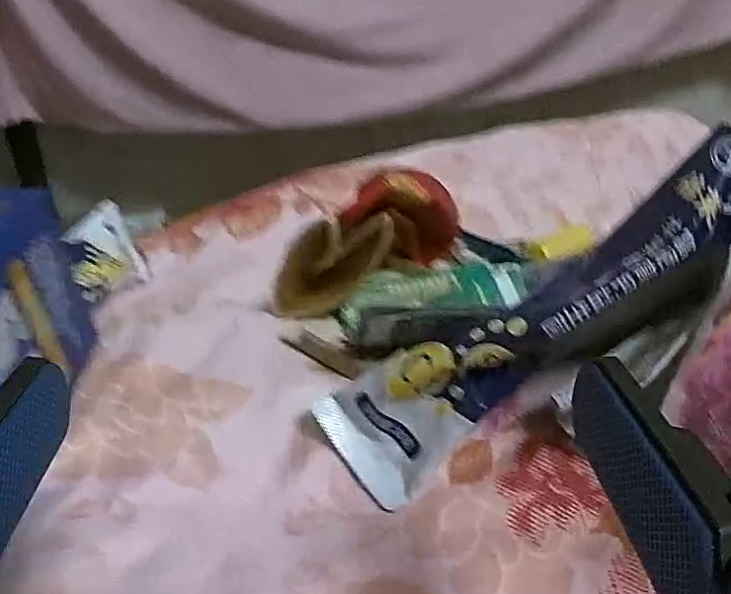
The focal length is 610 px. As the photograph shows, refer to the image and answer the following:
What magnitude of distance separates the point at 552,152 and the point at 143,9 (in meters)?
0.836

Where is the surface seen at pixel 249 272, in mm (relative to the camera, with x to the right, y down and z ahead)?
(-55, -11, 284)

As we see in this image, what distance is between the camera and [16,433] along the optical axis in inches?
3.39

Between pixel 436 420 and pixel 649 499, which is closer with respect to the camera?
pixel 649 499

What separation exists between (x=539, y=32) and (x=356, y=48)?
343 mm

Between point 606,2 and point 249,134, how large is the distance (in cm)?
76.0

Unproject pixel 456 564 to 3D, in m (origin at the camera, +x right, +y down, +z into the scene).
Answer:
(0.026, 0.074, 0.155)

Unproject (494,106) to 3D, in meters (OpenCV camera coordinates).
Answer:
(0.271, -0.384, 1.186)

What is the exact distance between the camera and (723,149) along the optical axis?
5.90 inches

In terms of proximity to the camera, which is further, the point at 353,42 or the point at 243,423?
the point at 353,42

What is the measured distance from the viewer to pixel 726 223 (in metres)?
0.150

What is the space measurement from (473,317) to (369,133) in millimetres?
1089

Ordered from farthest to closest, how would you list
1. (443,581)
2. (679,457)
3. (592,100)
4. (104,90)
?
(592,100) → (104,90) → (443,581) → (679,457)

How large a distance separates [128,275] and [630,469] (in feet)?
0.817

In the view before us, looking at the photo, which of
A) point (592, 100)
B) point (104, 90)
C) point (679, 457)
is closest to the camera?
point (679, 457)

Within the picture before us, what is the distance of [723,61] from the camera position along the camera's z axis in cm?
114.0

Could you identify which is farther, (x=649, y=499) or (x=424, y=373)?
(x=424, y=373)

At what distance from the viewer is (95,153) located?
1179 millimetres

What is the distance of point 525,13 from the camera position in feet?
3.234

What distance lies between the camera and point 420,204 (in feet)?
0.788

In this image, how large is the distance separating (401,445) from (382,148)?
1.108 meters

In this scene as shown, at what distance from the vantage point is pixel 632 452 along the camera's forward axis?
0.293 ft

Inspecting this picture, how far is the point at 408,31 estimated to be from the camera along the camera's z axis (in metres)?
0.993
